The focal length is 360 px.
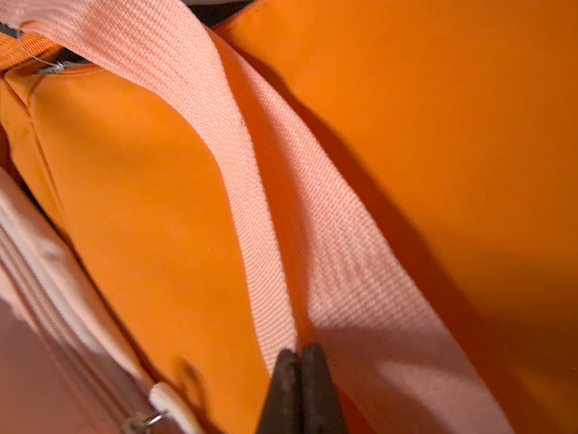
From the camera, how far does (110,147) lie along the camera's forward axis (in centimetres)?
16.4

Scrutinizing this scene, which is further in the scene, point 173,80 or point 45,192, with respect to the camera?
point 45,192

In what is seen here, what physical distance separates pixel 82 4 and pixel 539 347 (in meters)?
0.196

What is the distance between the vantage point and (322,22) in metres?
0.114

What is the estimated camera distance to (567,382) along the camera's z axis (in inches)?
3.94

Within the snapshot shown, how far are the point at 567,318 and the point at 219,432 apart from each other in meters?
0.128

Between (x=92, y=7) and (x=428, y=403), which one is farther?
(x=92, y=7)

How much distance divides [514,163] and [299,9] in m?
0.082

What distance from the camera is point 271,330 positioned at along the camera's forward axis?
11.8 centimetres

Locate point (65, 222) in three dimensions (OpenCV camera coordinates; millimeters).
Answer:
(-106, 1, 177)

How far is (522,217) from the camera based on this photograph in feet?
0.314

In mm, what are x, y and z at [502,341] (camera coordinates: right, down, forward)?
(60, 32, 104)

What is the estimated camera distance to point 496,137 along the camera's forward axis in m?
0.095

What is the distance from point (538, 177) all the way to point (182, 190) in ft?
0.399

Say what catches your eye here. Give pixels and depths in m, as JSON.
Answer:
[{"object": "peach strap", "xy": [189, 89], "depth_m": 0.133}]

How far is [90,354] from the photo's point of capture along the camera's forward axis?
16.7 centimetres

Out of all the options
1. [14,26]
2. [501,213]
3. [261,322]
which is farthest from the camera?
[14,26]

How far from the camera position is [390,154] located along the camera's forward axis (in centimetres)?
10.9
